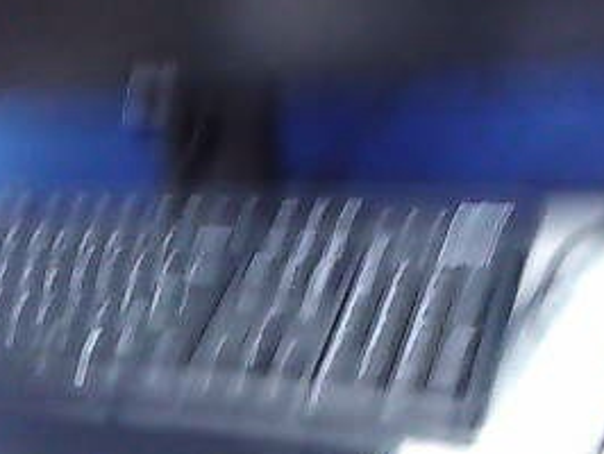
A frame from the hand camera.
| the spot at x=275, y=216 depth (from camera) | 59.3 centimetres |
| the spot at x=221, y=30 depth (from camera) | 53.8 centimetres |
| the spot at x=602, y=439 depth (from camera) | 44.5 centimetres |
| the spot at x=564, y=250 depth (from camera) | 60.0 centimetres |
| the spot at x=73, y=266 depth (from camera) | 60.9 centimetres |
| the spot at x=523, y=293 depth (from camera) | 56.7 centimetres |
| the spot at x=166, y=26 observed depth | 54.8 centimetres |
